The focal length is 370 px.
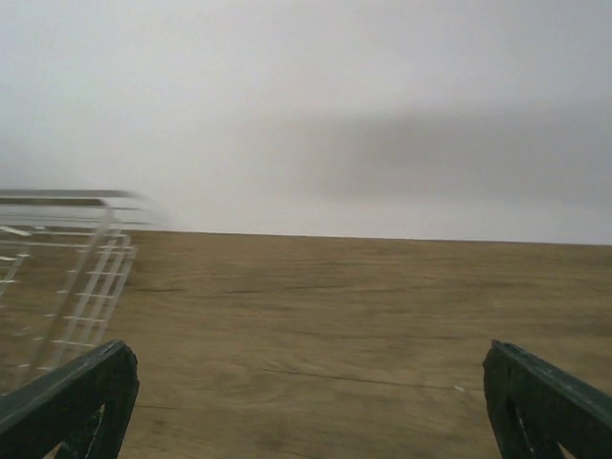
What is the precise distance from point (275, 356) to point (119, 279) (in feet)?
0.812

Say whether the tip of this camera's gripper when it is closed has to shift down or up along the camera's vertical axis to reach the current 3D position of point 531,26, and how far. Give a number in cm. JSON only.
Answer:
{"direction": "up", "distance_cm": 16.1}

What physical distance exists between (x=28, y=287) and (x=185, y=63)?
16.90 inches

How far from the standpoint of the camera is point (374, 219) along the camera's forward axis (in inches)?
17.17

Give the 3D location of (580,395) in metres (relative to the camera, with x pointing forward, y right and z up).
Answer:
(0.064, 0.048, -0.029)

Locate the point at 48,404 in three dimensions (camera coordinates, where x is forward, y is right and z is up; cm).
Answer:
(6.4, -4.4, -3.0)

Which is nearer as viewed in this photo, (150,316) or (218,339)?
(218,339)

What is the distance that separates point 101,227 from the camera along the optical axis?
546 mm

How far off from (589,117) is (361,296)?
26.6 cm

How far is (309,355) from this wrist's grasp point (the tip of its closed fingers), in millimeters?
322

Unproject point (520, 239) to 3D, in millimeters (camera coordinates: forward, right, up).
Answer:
(427, 250, -12)

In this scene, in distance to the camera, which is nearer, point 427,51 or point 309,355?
point 427,51

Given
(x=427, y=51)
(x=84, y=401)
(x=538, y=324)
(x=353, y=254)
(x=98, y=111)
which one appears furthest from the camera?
(x=353, y=254)

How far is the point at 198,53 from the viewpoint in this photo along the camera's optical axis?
0.280 metres

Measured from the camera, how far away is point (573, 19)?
8.79 inches

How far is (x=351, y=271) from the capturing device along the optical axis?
17.59 inches

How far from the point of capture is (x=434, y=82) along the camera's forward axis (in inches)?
10.73

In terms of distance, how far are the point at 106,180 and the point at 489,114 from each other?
1.365 feet

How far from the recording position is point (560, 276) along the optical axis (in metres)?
0.398

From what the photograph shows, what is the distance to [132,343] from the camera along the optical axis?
17.49 inches

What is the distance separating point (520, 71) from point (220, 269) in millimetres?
378

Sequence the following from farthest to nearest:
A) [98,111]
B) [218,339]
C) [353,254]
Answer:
1. [353,254]
2. [218,339]
3. [98,111]

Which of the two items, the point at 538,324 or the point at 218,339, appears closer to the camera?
the point at 538,324

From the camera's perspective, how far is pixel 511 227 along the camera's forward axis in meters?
0.409

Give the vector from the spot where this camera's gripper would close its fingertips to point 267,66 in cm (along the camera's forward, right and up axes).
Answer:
(18.6, -3.0, 15.8)

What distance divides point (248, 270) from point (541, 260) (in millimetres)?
342

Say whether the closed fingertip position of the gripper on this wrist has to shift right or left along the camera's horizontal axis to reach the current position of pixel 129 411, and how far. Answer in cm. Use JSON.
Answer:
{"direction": "left", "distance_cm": 4.5}
